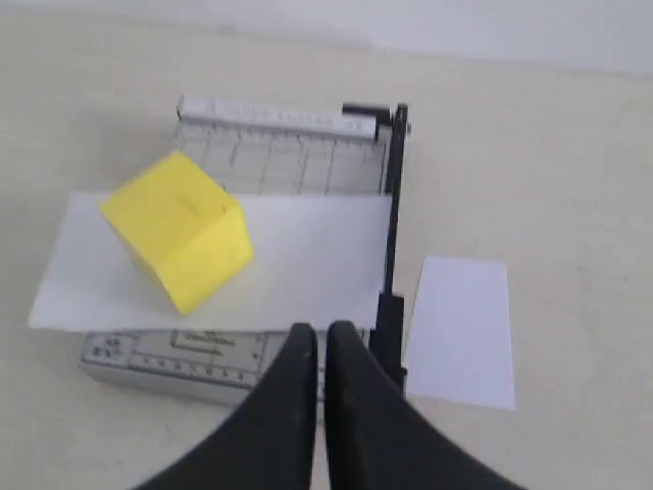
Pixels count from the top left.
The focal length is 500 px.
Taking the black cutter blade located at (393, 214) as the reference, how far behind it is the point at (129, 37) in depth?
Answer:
22.3 centimetres.
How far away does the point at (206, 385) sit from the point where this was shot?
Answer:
31.1 centimetres.
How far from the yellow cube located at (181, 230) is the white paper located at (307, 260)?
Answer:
9.4 centimetres.
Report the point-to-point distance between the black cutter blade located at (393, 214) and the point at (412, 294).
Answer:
7.0 centimetres.
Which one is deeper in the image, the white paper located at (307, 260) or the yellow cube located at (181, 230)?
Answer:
The white paper.
